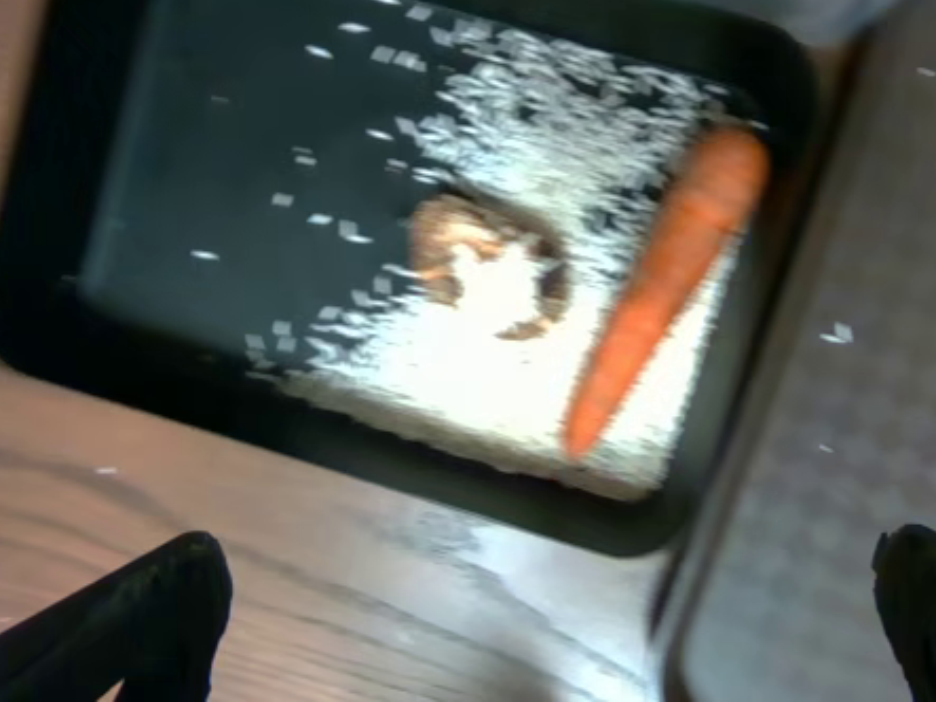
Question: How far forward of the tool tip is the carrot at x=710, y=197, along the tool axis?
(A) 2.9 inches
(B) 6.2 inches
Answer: (B)

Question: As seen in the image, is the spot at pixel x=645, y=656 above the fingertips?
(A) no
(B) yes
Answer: (A)

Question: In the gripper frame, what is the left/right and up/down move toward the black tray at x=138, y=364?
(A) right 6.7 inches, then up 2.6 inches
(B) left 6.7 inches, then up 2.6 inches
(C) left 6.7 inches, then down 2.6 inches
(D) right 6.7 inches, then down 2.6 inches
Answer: (C)

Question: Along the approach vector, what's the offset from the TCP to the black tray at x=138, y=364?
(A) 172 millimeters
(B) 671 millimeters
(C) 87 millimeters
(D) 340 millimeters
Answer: (A)

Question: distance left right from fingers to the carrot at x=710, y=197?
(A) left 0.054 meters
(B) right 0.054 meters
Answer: (B)

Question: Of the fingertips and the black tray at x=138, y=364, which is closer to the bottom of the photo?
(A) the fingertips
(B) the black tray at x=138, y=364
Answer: (A)

